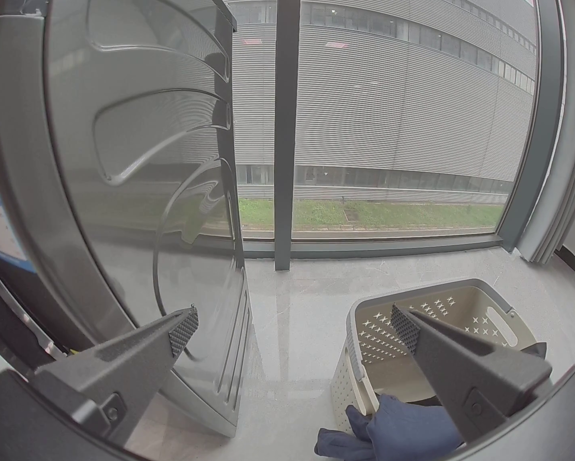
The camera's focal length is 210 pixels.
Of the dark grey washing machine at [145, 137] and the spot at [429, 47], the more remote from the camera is the spot at [429, 47].
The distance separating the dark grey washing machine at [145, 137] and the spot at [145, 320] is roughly fourteen centimetres.
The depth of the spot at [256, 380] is fifty-three centimetres.
